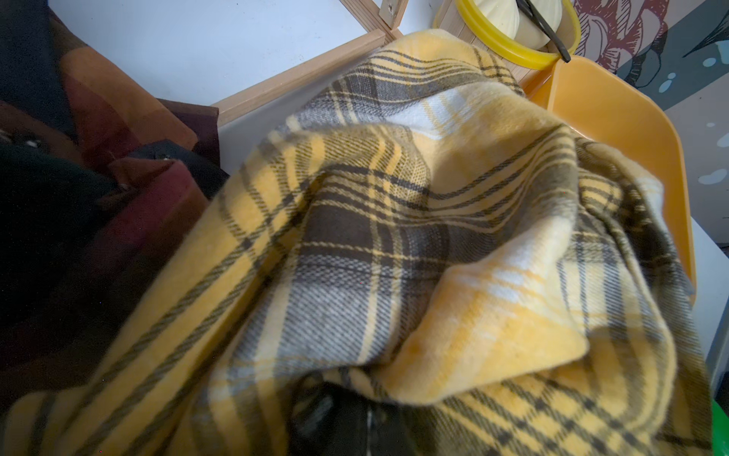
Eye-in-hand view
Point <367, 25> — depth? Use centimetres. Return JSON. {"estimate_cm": 30.3}
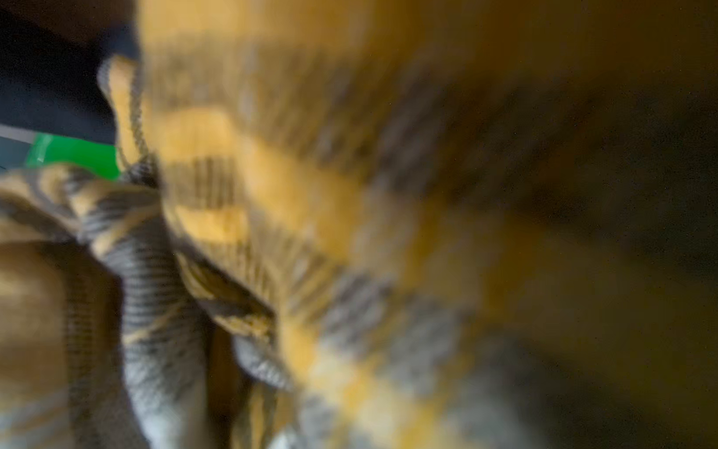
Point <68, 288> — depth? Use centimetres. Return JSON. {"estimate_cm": 5.8}
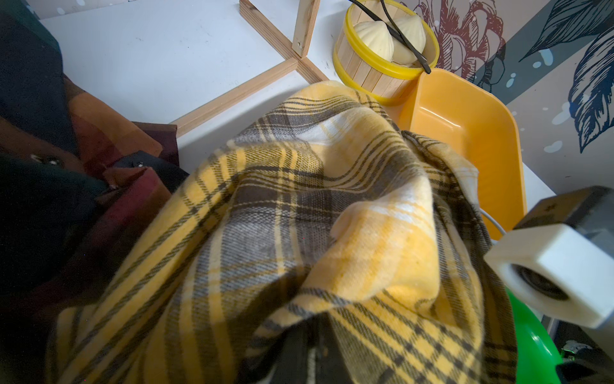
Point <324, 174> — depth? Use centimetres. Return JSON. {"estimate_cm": 14.0}
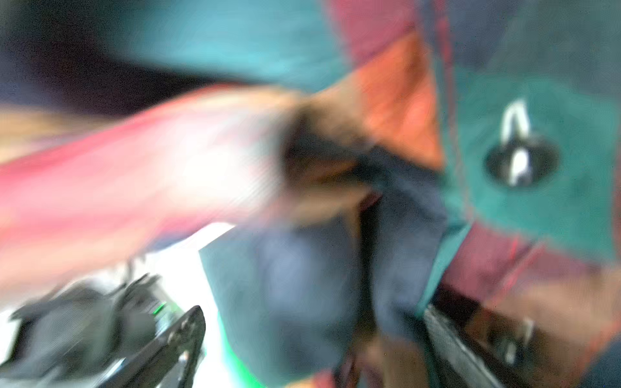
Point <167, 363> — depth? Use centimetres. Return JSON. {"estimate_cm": 7.1}
